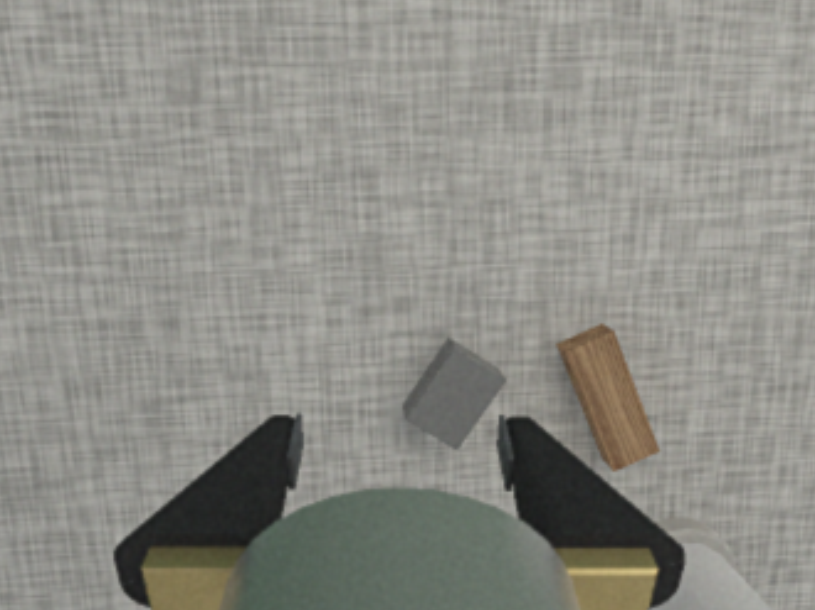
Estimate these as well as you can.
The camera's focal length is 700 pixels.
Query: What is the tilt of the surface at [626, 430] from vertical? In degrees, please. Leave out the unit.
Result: 90
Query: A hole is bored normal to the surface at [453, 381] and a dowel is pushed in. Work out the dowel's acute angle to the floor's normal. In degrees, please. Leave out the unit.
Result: 1
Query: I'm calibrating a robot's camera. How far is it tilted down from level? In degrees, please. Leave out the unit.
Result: 77
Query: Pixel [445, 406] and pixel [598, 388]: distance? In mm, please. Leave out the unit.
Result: 108
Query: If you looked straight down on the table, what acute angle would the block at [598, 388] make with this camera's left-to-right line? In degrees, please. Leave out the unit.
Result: 66
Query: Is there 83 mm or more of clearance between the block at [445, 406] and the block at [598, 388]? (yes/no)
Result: no
